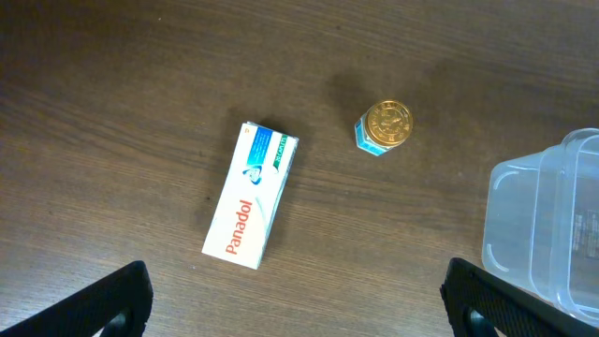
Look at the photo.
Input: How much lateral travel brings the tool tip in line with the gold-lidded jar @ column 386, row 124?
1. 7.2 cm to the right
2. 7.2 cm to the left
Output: 1
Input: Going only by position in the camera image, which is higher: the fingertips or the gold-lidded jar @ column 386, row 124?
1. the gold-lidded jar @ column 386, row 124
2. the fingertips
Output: 1
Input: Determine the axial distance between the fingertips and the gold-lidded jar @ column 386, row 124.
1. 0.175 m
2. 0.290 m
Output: 1
